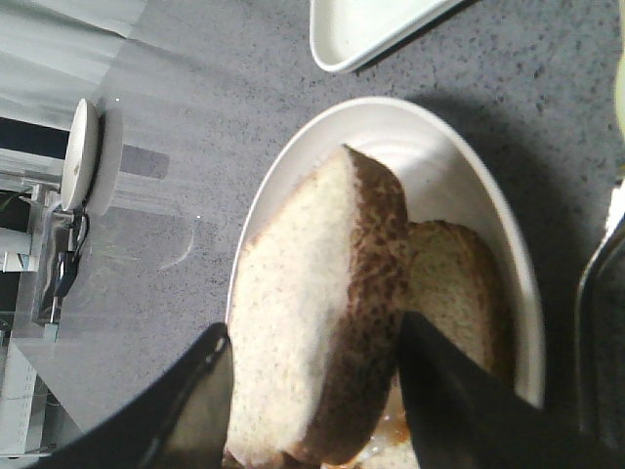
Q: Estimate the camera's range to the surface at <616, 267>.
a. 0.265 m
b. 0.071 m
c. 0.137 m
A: c.
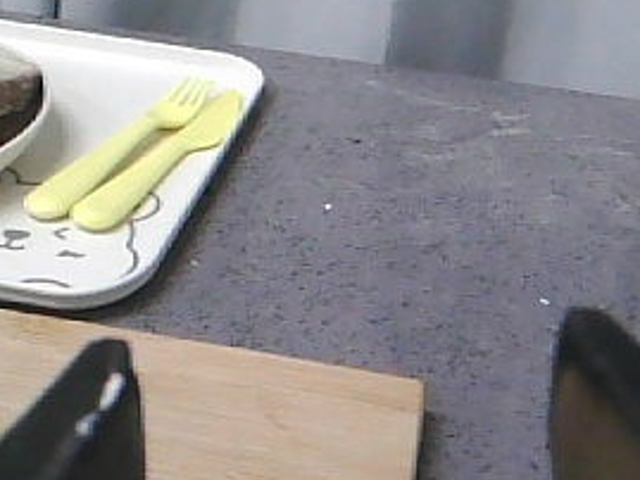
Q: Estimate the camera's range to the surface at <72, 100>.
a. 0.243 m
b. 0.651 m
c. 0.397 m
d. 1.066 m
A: b.
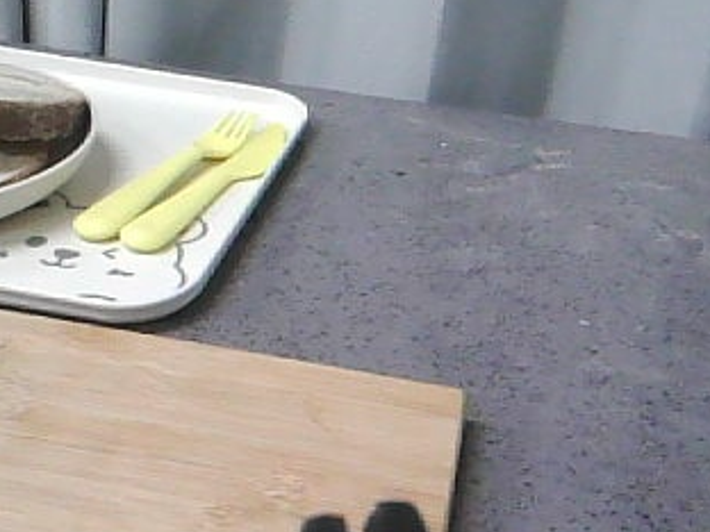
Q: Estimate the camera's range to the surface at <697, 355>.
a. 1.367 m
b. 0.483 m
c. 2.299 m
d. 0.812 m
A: b.
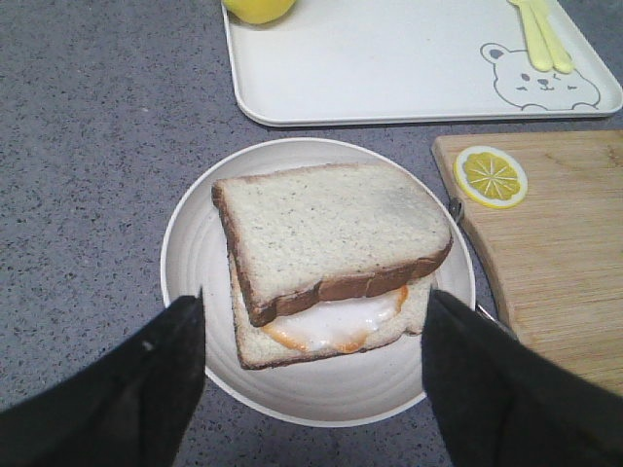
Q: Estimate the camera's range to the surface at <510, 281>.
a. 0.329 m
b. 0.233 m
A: a.
